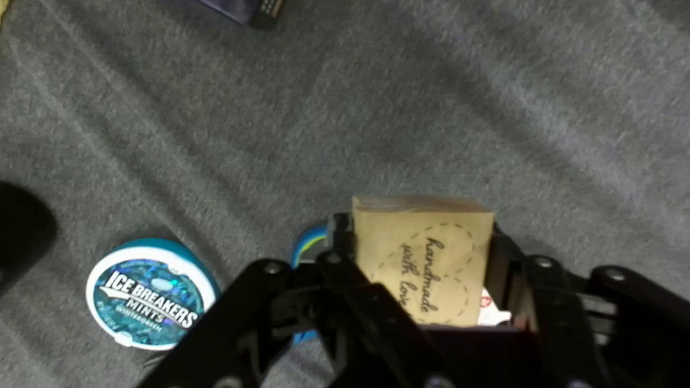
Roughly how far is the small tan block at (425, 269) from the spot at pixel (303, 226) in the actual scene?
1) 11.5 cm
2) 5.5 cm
1
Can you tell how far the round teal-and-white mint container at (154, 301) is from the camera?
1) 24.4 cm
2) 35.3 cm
1
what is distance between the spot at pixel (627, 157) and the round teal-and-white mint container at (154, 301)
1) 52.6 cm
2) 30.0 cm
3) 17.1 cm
2
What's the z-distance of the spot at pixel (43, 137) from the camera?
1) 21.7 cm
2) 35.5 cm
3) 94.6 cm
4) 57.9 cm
1
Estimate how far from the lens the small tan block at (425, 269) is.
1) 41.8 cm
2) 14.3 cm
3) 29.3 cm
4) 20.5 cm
2
